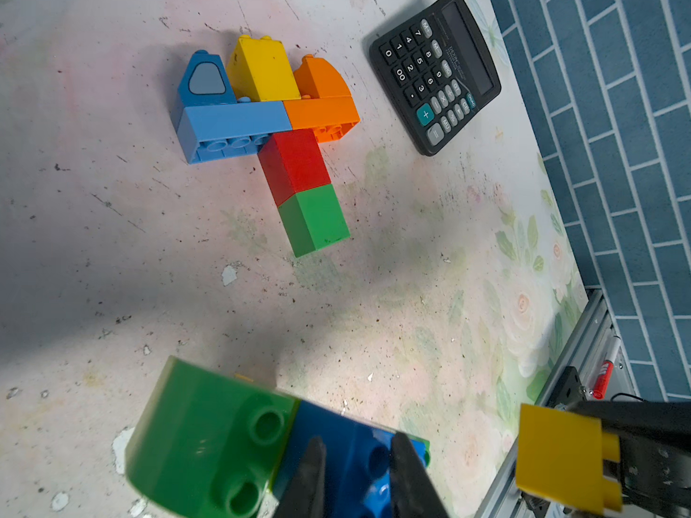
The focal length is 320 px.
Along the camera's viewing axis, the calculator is 33.8 cm out.
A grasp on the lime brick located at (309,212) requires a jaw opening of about 4.2 cm.
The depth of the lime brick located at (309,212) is 21.4 cm.
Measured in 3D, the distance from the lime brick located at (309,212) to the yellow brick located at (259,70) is 9.1 cm.
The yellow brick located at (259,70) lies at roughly 20.5 cm from the camera.
